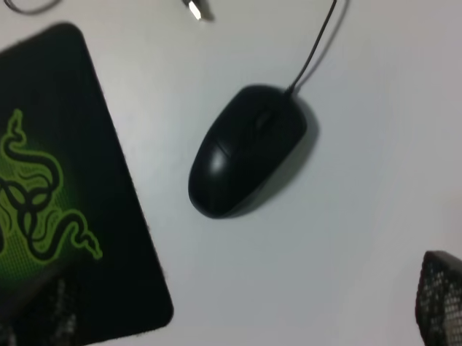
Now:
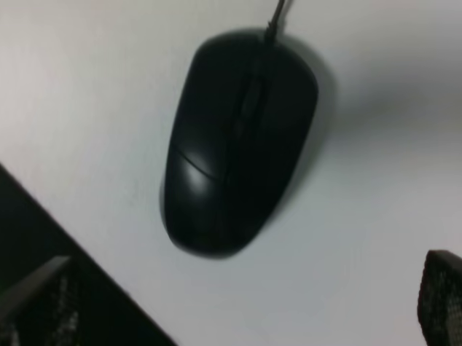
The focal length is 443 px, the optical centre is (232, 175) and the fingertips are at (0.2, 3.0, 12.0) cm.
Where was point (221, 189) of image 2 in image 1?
[227, 164]
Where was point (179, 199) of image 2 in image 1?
[203, 167]
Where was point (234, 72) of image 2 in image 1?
[257, 103]
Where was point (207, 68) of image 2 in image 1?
[242, 98]
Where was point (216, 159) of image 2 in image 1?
[231, 145]
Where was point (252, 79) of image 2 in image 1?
[267, 110]
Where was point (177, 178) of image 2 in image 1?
[206, 154]
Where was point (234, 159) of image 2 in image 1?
[240, 148]
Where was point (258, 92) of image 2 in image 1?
[267, 116]
